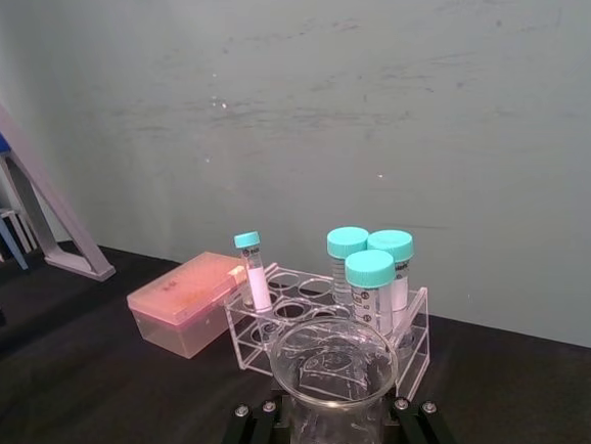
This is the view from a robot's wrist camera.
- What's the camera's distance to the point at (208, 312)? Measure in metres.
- About 0.41 meters.
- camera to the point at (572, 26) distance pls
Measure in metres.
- I'd say 0.48 meters.
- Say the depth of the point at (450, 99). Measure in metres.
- I'd estimate 0.58 meters.
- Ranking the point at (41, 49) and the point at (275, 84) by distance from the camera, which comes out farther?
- It would be the point at (41, 49).
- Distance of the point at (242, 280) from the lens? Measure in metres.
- Approximately 0.45 meters.
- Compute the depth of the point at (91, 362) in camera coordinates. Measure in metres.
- 0.42 meters or so.
